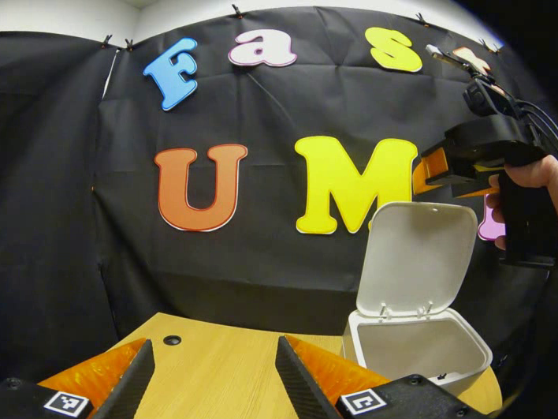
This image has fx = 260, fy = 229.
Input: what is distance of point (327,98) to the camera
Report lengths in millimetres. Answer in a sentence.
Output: In this image, the depth of point (327,98) is roughly 669 millimetres.
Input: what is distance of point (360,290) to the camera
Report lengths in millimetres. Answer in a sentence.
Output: In this image, the depth of point (360,290) is roughly 337 millimetres.
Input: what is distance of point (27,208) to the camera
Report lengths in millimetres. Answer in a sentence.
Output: In this image, the depth of point (27,208) is roughly 437 millimetres.
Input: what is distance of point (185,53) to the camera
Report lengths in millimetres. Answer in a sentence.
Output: In this image, the depth of point (185,53) is roughly 695 millimetres.
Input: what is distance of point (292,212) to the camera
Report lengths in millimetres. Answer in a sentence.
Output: In this image, the depth of point (292,212) is roughly 686 millimetres.
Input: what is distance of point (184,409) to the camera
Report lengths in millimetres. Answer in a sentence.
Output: In this image, the depth of point (184,409) is roughly 296 millimetres.
